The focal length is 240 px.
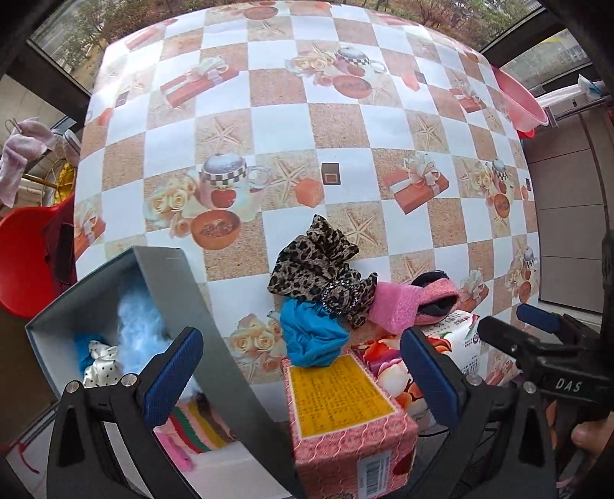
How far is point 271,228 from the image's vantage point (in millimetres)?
235

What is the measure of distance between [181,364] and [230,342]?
16.0cm

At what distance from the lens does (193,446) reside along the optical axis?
0.209 m

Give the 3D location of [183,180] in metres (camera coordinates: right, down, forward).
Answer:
(-0.126, -0.088, 0.220)

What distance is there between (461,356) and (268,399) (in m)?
0.228

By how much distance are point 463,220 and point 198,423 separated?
1.404 ft

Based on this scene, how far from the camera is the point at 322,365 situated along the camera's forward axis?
21.2cm

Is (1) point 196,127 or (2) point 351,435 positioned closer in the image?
(2) point 351,435

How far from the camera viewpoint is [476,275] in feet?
0.890

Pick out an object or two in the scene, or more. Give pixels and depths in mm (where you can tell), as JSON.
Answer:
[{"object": "flowered tissue pack", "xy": [457, 346], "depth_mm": 200}, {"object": "pink sponge", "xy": [395, 303], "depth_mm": 188}, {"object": "grey box", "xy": [192, 307], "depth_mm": 190}, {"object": "leopard-print scrunchie", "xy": [319, 269], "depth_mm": 202}, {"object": "dotted scrunchie", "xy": [102, 367]}, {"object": "striped glove", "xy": [192, 426], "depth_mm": 212}]

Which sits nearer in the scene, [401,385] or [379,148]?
[401,385]

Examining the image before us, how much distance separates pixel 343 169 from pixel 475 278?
0.243 meters

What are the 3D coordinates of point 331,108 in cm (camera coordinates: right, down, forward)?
(3.6, -18.2, 23.4)

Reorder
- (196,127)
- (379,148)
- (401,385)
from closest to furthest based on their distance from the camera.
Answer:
(401,385), (196,127), (379,148)

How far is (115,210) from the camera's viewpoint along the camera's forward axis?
0.209 m

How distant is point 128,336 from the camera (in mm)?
143

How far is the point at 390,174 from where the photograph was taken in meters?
0.248

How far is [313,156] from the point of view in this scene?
236 millimetres
